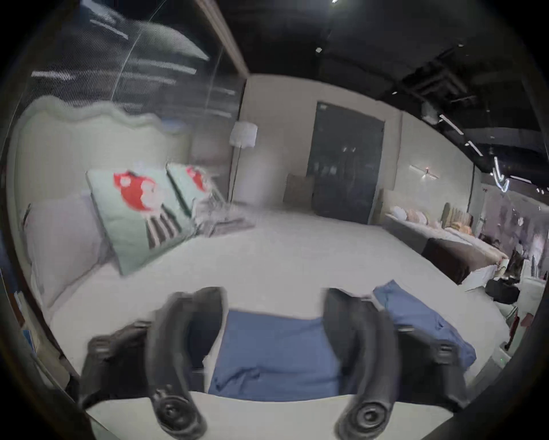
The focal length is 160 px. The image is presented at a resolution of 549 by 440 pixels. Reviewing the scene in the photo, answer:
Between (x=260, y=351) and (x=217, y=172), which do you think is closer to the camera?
(x=260, y=351)

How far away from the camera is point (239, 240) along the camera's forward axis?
73.9cm

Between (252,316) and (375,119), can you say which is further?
(375,119)

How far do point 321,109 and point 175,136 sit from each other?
100.87 inches

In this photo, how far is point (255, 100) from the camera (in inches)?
97.98

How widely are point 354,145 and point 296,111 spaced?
1.247 m

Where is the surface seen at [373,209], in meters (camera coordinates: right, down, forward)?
(2.011, -0.217, 2.924)

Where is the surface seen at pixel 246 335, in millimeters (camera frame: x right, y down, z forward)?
(-62, 248, 291)

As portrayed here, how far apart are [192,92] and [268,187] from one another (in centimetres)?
202.6

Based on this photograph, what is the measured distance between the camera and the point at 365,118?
95.72 inches

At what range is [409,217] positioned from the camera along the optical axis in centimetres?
228.4

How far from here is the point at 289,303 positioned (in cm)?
40.6

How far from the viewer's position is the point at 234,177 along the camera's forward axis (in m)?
2.849

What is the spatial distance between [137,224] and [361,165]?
328.6cm

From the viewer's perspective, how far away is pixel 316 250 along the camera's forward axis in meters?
0.755

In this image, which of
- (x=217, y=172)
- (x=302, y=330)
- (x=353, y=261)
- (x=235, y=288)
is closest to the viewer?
(x=302, y=330)

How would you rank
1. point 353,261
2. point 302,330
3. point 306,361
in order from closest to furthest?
point 306,361 → point 302,330 → point 353,261

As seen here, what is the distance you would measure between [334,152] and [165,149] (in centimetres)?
265.2

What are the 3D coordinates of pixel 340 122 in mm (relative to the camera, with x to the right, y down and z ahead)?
(1227, -1808, 2514)

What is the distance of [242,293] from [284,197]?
1810 mm

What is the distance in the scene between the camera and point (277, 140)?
8.820ft

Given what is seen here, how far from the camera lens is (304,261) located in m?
0.638
